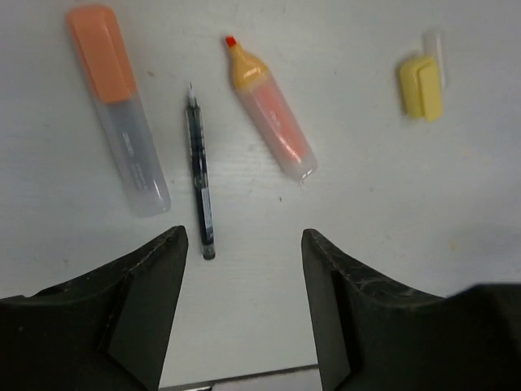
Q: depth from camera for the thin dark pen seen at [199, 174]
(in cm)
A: approximately 21.1 centimeters
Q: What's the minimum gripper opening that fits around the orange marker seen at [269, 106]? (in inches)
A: approximately 1.0 inches
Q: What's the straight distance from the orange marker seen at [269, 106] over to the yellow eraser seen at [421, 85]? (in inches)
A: approximately 4.4 inches
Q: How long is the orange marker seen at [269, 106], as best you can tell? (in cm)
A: approximately 10.6 centimeters
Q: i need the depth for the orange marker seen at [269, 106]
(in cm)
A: approximately 19.9 centimeters
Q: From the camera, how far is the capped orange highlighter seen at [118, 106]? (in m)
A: approximately 0.173 meters
